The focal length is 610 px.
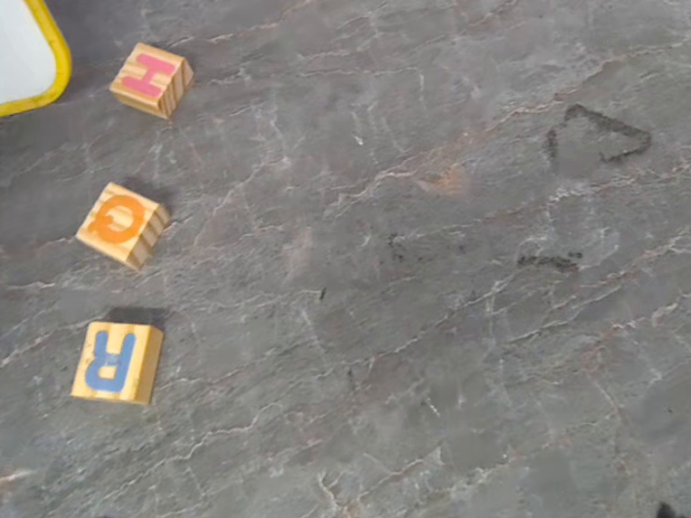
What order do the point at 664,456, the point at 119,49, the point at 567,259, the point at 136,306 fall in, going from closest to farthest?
the point at 664,456 < the point at 567,259 < the point at 136,306 < the point at 119,49

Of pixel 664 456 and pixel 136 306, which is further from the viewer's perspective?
pixel 136 306

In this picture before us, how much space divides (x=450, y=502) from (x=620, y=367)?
0.087 metres

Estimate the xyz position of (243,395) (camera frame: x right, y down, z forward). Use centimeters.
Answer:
(-4.3, 5.4, 27.4)

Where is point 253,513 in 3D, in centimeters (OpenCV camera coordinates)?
(-3.6, 9.5, 25.8)

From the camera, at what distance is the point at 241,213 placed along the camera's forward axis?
30.2 cm

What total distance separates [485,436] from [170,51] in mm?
251

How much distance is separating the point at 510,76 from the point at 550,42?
0.094 ft

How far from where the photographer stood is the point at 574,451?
0.245 m

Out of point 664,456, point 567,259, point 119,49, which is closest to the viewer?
point 664,456

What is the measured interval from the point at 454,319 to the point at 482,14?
15.8 centimetres

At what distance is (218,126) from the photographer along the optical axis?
12.60 inches

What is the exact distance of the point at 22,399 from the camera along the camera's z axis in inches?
11.41

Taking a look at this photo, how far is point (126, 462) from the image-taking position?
0.896ft

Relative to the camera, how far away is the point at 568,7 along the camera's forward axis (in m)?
0.311

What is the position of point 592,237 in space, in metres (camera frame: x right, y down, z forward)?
(0.113, -0.010, 0.270)

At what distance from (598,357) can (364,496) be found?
0.111 metres

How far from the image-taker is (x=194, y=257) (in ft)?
0.980

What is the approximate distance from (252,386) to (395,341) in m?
0.065

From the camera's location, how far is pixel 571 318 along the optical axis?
26.1 cm

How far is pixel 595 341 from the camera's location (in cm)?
25.6

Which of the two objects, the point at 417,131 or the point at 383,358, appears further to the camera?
the point at 417,131
